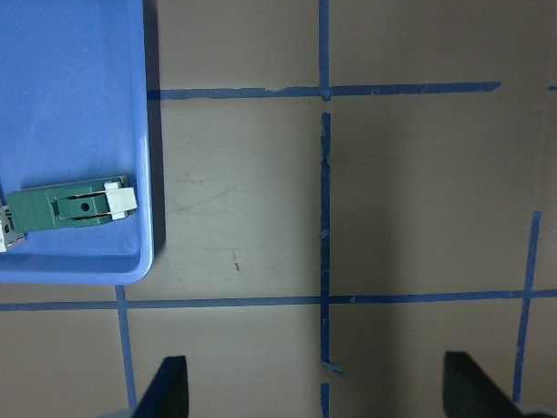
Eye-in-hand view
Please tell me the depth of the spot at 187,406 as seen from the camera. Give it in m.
roughly 0.145 m
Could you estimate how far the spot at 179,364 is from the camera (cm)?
roughly 14.0 cm
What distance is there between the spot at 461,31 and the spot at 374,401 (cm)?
roughly 43.8 cm
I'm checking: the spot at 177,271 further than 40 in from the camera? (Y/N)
N
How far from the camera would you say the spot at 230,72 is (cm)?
roughly 43.3 cm
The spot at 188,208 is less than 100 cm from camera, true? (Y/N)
Y
